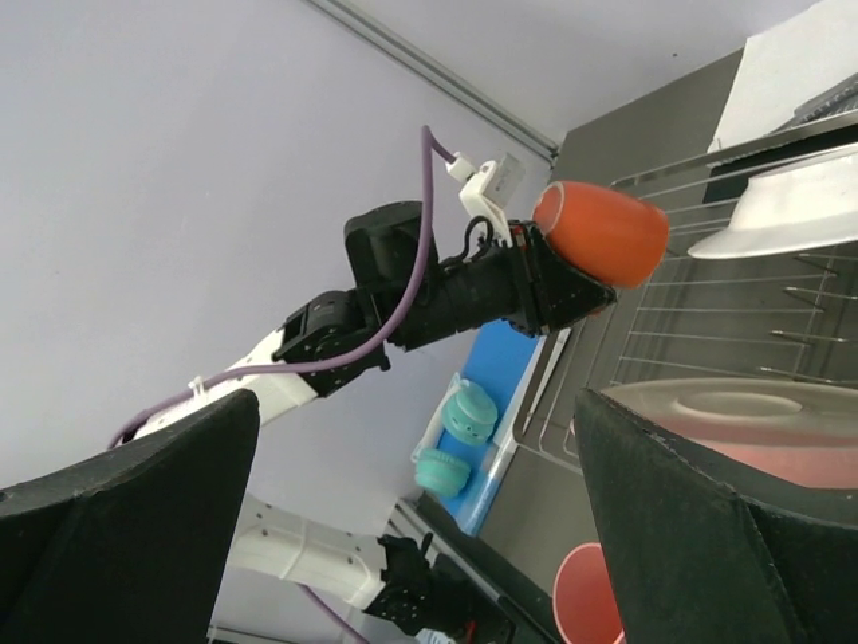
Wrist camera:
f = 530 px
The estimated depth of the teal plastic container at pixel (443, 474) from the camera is 73.5 cm.
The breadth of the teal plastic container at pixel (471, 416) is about 7.3 cm.
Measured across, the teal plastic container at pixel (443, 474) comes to 7.4 cm.
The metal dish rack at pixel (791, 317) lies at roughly 45.5 cm from the camera.
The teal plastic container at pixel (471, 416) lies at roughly 73.2 cm from the camera.
